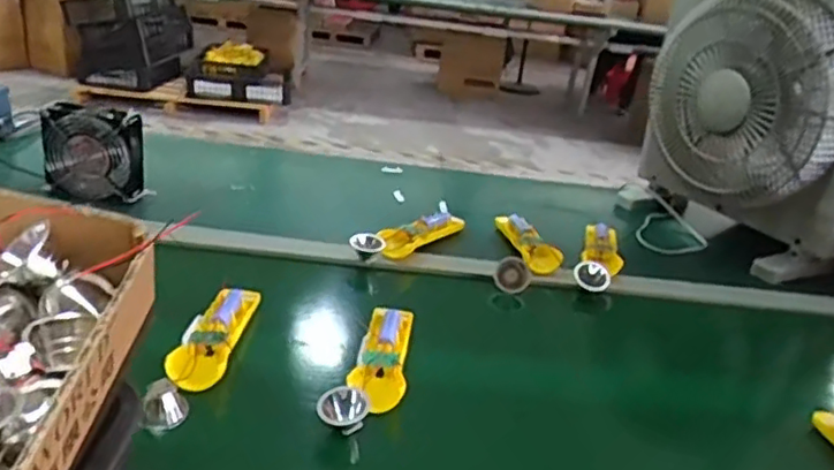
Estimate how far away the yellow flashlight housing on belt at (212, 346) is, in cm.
69.6
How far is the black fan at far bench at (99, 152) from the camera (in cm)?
94.1
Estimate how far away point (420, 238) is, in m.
0.955
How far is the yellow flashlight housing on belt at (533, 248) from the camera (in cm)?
100.1
